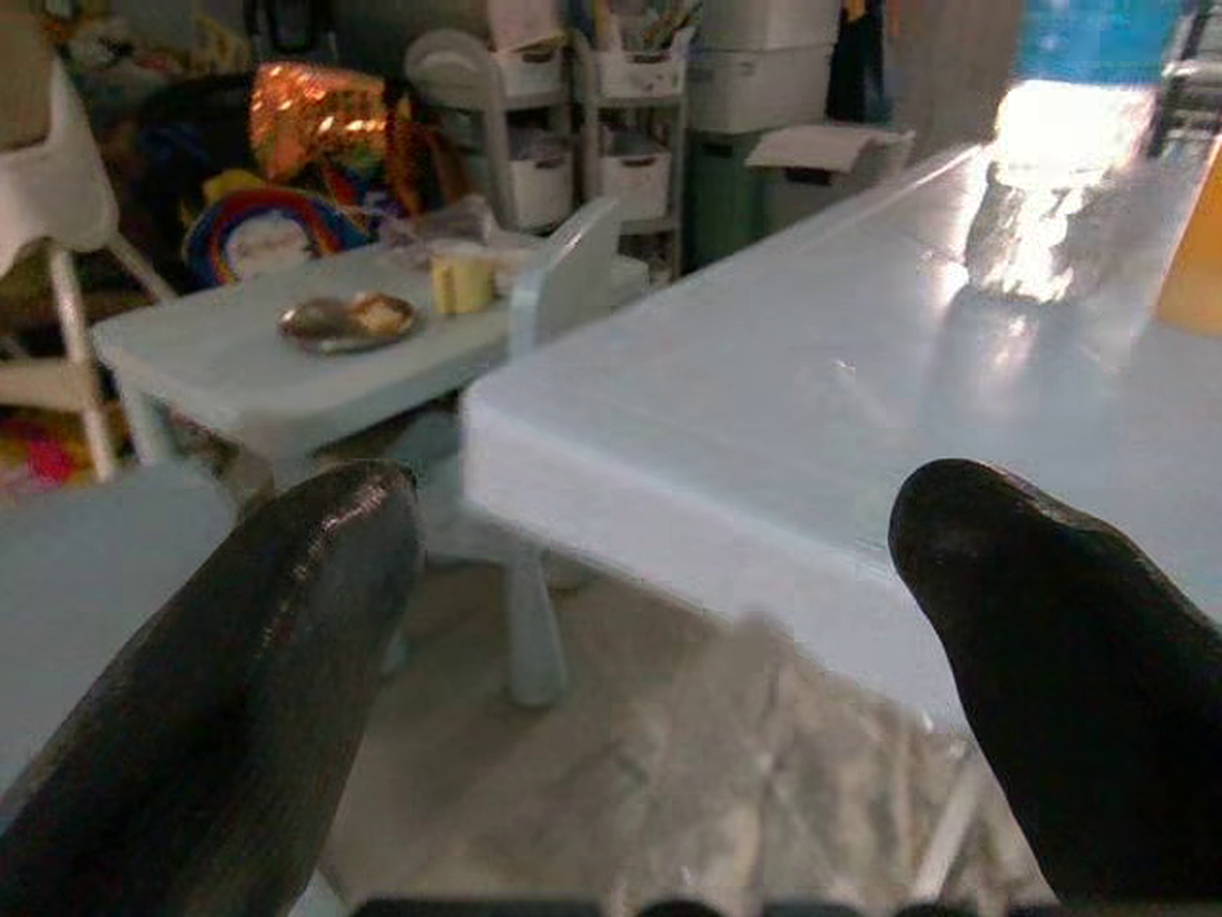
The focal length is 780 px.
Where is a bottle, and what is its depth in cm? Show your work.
Position in the image: (1075, 113)
Edges: (997, 124), (1135, 160)
Span in the image = √((1135 - 997)² + (160 - 124)²) = 143 px
Actual span ≈ 6.3 cm
Depth = focal length × actual span / span in the image = 780 × 6.3 / 143 = 34.4 cm
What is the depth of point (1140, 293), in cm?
40.3
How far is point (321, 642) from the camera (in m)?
0.071
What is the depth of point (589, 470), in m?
0.258
